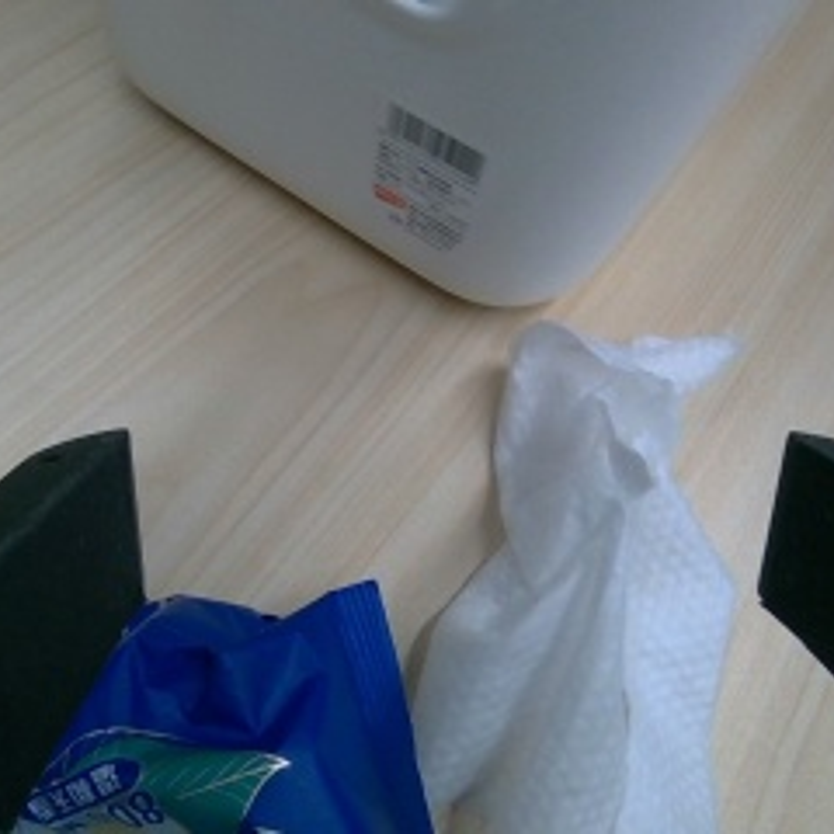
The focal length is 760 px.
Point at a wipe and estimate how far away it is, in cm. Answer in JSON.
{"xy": [568, 686], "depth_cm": 15.5}
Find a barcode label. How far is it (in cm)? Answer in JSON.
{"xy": [408, 126], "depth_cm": 17.3}
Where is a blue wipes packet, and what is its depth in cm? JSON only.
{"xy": [241, 731], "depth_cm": 11.2}
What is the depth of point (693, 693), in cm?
17.4
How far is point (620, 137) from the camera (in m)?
0.157
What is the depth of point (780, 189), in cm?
26.2
